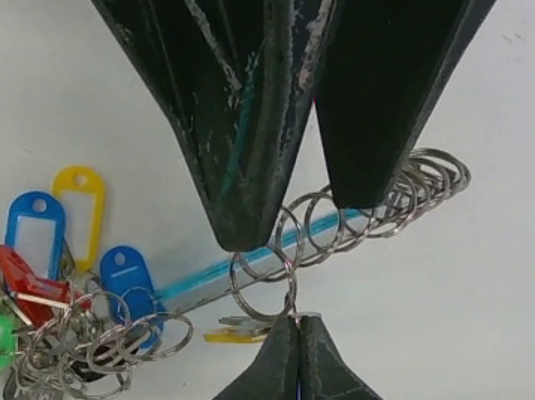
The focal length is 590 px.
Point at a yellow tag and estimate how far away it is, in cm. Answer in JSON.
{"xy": [76, 185], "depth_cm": 25.6}
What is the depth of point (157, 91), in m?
0.115
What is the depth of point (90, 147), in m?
0.262
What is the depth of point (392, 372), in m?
0.353
